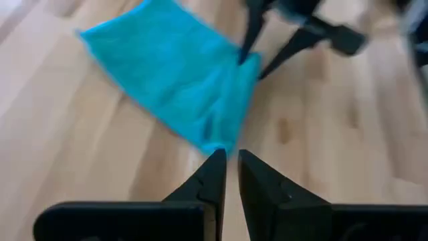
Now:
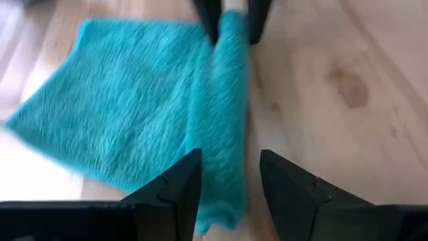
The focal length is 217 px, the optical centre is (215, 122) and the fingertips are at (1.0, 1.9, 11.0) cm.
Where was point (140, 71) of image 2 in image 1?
[189, 52]
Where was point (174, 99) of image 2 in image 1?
[207, 83]
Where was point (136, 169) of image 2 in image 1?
[175, 111]
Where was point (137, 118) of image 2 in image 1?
[178, 82]
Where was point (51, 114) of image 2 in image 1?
[117, 48]
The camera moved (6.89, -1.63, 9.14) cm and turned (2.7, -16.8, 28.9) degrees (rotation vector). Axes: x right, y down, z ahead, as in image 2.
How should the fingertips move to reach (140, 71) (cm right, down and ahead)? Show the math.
Match in image 1: (189, 52)
Lens distortion: small
With the camera's turn undone = (189, 52) rotated by (-2.7, 16.8, -28.9) degrees = (223, 69)
Shift in x = 223 - 140 = 83 px
Pixels from centre = 223 - 215 = 8 px
Depth = (focal length * move right - pixels from centre * move ahead) / shift = (217 * 6.89 - 8 * 9.14) / 83 = (1495.13 - 73.12) / 83 = 1422.01 / 83 = 17.1 cm
Right of the camera = (x - centre x) * depth / focal length = (140 - 215) * 17.1 / 217 = -5.9 cm
Down from the camera = (y - centre y) * depth / focal length = (71 - 122) * 17.1 / 217 = -4.0 cm
Offset = (right, down, depth) - fingertips = (-5.9, -4.0, 17.1) - (1.0, 1.9, 11.0) = (-6.9, -5.9, 6.1) cm
Would closing now pinch that exact spot? no
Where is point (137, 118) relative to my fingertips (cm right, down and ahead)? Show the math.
Match in image 1: (178, 82)
Lens distortion: small
With the camera's turn undone = (178, 82) rotated by (-2.7, 16.8, -28.9) degrees = (228, 99)
Shift in x = 228 - 137 = 91 px
Pixels from centre = 228 - 215 = 13 px
Depth = (focal length * move right - pixels from centre * move ahead) / shift = (217 * 6.89 - 13 * 9.14) / 91 = (1495.13 - 118.82) / 91 = 1376.31 / 91 = 15.1 cm
Right of the camera = (x - centre x) * depth / focal length = (137 - 215) * 15.1 / 217 = -5.4 cm
Down from the camera = (y - centre y) * depth / focal length = (118 - 122) * 15.1 / 217 = -0.3 cm
Offset = (right, down, depth) - fingertips = (-5.4, -0.3, 15.1) - (1.0, 1.9, 11.0) = (-6.4, -2.2, 4.1) cm
Would closing now pinch that exact spot? no
